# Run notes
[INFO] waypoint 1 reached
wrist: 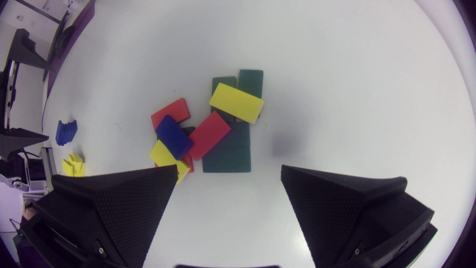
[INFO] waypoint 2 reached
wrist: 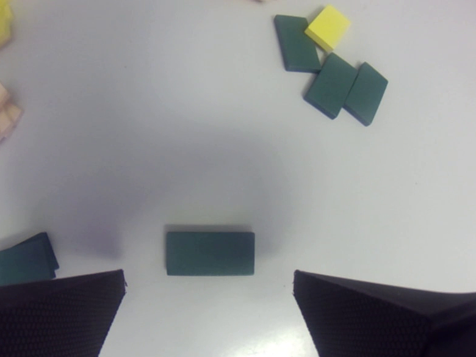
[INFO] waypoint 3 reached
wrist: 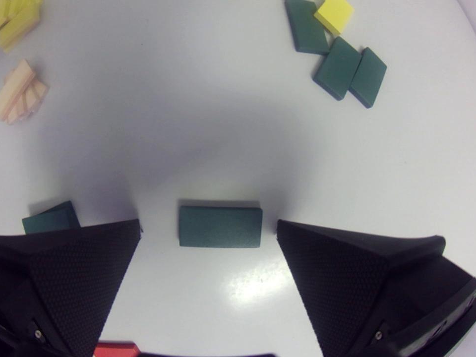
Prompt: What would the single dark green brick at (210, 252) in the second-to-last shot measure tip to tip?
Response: 1.7 inches.

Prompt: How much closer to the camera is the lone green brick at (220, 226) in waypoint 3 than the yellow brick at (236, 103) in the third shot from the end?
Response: 1.0 inches.

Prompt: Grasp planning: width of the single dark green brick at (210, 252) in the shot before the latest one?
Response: 0.8 inches.

